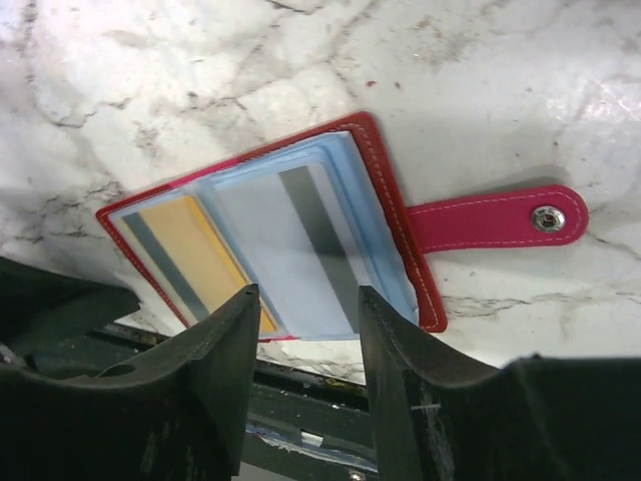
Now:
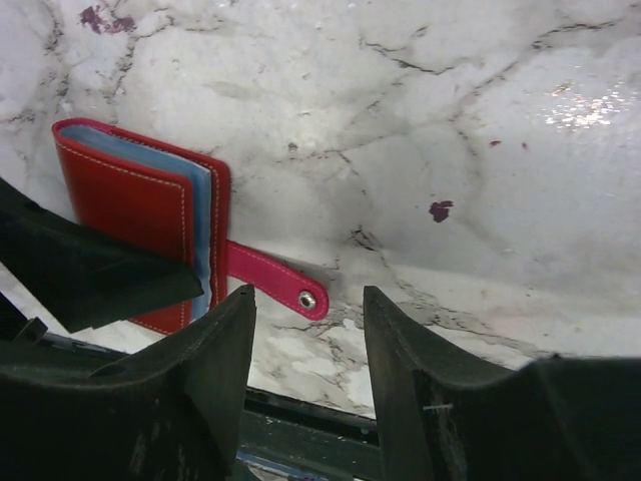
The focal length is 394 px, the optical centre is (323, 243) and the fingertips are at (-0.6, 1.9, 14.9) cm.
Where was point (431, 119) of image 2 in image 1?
[310, 61]
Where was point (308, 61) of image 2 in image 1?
[193, 6]
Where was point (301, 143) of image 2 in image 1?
[200, 92]
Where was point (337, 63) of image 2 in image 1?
[218, 7]
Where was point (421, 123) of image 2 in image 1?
[301, 66]
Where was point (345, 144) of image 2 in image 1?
[238, 91]
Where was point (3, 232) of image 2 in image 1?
out of view
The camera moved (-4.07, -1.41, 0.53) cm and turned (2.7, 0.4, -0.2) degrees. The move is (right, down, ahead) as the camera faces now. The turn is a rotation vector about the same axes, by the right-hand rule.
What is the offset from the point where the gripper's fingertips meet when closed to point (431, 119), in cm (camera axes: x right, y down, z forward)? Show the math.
Same point in image 1: (310, 61)
Lens distortion: small
Corrected for the turn = (310, 61) rotated by (-2.7, -0.4, 0.2) degrees = (308, 83)
Disparity in x = 308 - 431 = -123 px
Pixels from centre = 308 - 323 = -15 px
Depth = (focal length * move right - pixels from centre * move ahead) / disparity = (394 * (-4.07) - (-15) * 0.53) / (-123) = (-1603.58 - (-7.95)) / (-123) = -1595.63 / (-123) = 13.0 cm
Right of the camera = (x - centre x) * depth / focal length = (431 - 323) * 13.0 / 394 = 3.6 cm
Down from the camera = (y - centre y) * depth / focal length = (119 - 243) * 13.0 / 394 = -4.1 cm
Offset = (right, down, depth) - fingertips = (3.6, -4.1, 13.0) - (-0.6, 1.9, 14.9) = (4.2, -6.0, -1.9) cm
Between the fingers? no
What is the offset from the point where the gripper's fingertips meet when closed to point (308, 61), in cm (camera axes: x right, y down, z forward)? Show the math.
Same point in image 1: (193, 6)
Lens distortion: small
Corrected for the turn = (193, 6) rotated by (-2.7, -0.4, 0.2) degrees = (194, 30)
Disparity in x = 194 - 308 = -114 px
Pixels from centre = 194 - 323 = -129 px
Depth = (focal length * move right - pixels from centre * move ahead) / disparity = (394 * (-4.07) - (-129) * 0.53) / (-114) = (-1603.58 - (-68.37)) / (-114) = -1535.21 / (-114) = 13.5 cm
Right of the camera = (x - centre x) * depth / focal length = (308 - 323) * 13.5 / 394 = -0.5 cm
Down from the camera = (y - centre y) * depth / focal length = (61 - 243) * 13.5 / 394 = -6.2 cm
Offset = (right, down, depth) - fingertips = (-0.5, -6.2, 13.5) - (-0.6, 1.9, 14.9) = (0.1, -8.1, -1.4) cm
Between the fingers? no
